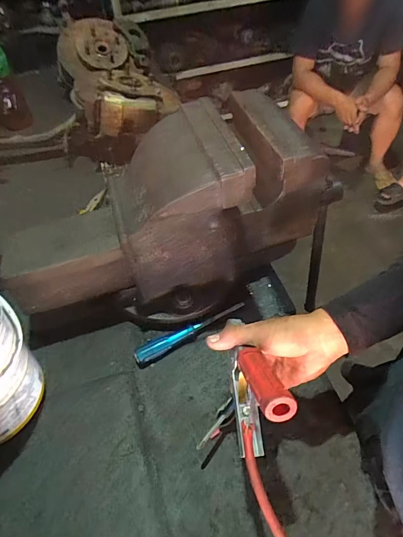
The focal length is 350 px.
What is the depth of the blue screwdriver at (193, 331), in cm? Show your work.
Opposite edges: (134, 360), (243, 302)
Actual span parallel to the image plane ≈ 20.7 cm
Span in the image = √((243 - 134)² + (360 - 302)²) = 123 px
Depth = focal length × actual span / span in the image = 350 × 20.7 / 123 = 58.9 cm
